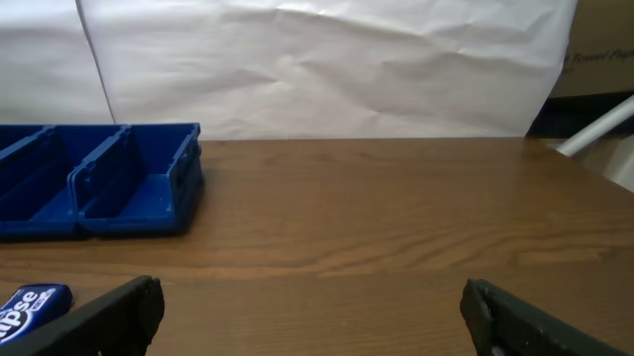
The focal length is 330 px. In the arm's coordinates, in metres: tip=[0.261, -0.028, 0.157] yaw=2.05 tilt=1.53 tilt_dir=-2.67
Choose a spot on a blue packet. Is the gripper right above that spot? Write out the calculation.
Blue packet: pixel (38, 303)
Going straight down, the gripper lands: below the image
Offset right in the image ≈ -0.223 m
Offset up in the image ≈ 0.101 m
Image right, in the arm's axes = (cos(yaw), sin(yaw)) = (cos(2.05), sin(2.05)) = (-0.461, 0.887)
Image up, in the arm's axes = (-sin(yaw), cos(yaw)) = (-0.887, -0.461)
Move = offset right × image right + offset up × image up = -0.223 × (-0.461, 0.887) + 0.101 × (-0.887, -0.461) = (0.013, -0.244) m
Target = tip + move = (0.261, -0.028) + (0.013, -0.244) = (0.274, -0.272) m
Length of the move = √(0.013² + (-0.244)²) = 0.244 m
Lined up (within 0.02 m)? 0.244 ≥ 0.02, so no
